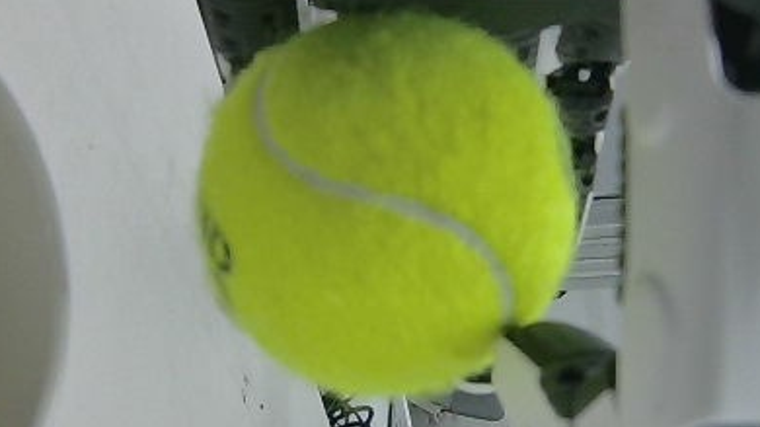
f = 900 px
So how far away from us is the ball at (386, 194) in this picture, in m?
0.10
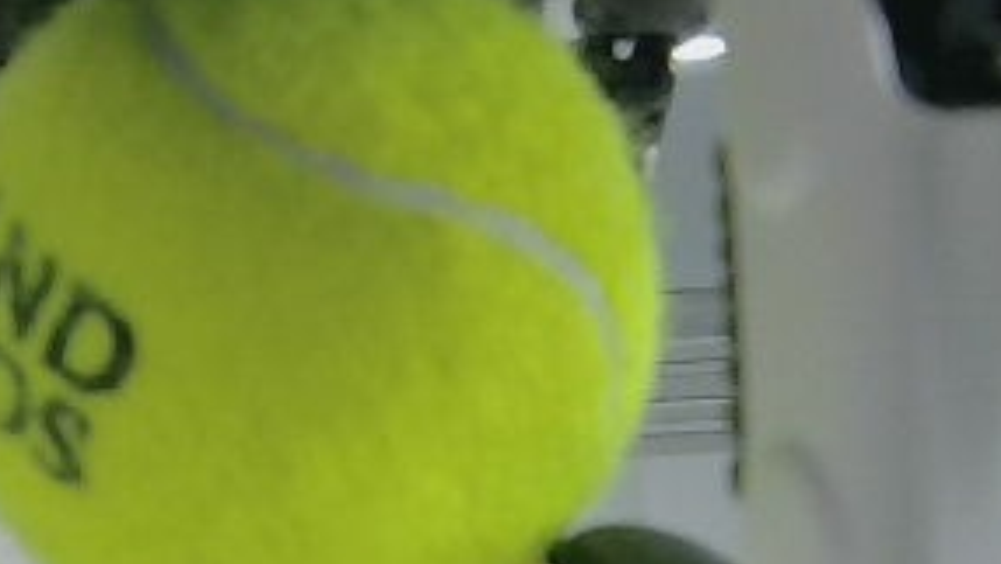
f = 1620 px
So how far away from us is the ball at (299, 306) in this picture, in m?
0.10
